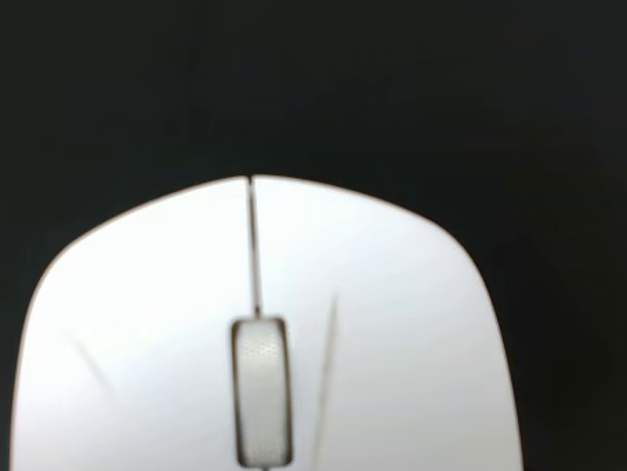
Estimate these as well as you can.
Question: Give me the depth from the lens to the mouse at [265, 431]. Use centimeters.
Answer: I'd estimate 10.1 centimeters.

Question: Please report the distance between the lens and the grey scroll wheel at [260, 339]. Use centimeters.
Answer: I'd say 10.2 centimeters.

